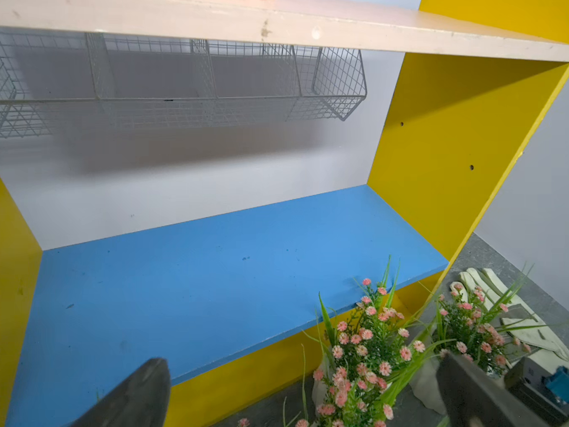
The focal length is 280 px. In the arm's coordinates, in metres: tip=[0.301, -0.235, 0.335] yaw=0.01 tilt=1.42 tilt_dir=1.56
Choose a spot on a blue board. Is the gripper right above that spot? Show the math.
Blue board: at (191, 293)
Where the gripper would land: below the picture
Error right in the picture ≈ -0.100 m
Error up in the picture ≈ 0.162 m
Picture right, in the arm's axes = (cos(yaw), sin(yaw)) = (cos(0.01), sin(0.01)) = (1.000, 0.010)
Picture up, in the arm's axes = (-sin(yaw), cos(yaw)) = (-0.010, 1.000)
Move = error right × picture right + error up × picture up = -0.100 × (1.000, 0.010) + 0.162 × (-0.010, 1.000) = (-0.102, 0.161) m
New position = tip + move = (0.301, -0.235) + (-0.102, 0.161) = (0.199, -0.074) m
Distance to move = √((-0.102)² + 0.161²) = 0.191 m
Lined up (within 0.02 m)? 0.191 ≥ 0.02, so no
